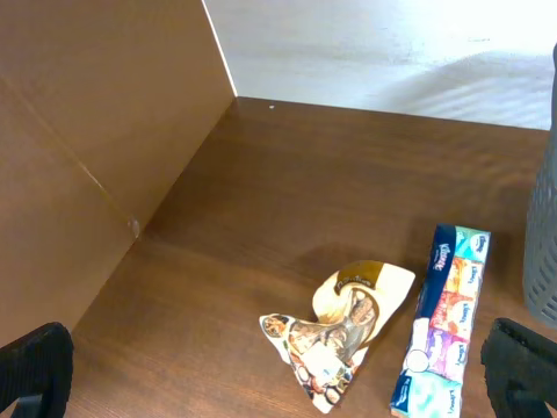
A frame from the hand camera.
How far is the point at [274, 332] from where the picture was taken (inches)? roughly 19.9 in
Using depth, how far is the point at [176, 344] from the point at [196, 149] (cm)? roughly 42.8 cm
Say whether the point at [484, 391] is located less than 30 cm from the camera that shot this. no
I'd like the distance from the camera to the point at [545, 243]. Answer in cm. roughly 38.9 cm
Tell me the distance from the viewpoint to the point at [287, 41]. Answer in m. roughly 0.757 m
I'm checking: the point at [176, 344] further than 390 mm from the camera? yes
